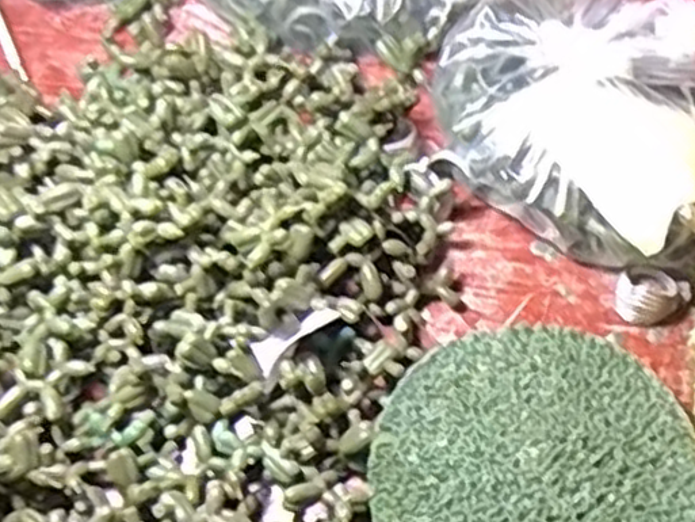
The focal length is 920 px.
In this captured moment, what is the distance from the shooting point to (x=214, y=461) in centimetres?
32.1

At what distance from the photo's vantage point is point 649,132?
335 millimetres

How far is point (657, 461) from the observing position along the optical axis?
0.990 feet

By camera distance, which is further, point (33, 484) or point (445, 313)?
point (445, 313)

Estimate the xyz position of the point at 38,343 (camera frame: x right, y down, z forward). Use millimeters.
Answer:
(-110, 30, 329)

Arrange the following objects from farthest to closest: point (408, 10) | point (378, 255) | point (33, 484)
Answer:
point (408, 10) → point (378, 255) → point (33, 484)

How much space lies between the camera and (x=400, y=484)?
0.993 ft

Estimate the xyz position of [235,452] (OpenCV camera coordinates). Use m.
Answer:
(-0.039, 0.066, 0.315)

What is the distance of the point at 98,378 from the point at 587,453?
0.587 ft

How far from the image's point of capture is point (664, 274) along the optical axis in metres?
0.35

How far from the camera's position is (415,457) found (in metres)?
0.31

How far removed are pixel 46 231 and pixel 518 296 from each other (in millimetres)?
181

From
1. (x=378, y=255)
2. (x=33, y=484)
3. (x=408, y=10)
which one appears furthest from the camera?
(x=408, y=10)

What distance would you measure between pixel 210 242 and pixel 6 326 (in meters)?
0.09

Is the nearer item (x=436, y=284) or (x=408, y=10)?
(x=436, y=284)

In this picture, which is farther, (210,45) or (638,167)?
(210,45)

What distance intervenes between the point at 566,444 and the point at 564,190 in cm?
9.4

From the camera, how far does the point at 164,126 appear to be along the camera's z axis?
14.34 inches

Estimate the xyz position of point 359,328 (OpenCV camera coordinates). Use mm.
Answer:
(5, 26, 343)

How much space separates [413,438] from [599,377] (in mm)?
68

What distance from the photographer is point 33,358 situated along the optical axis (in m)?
0.33

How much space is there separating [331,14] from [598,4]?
0.11 m

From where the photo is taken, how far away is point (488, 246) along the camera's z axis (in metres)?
0.37
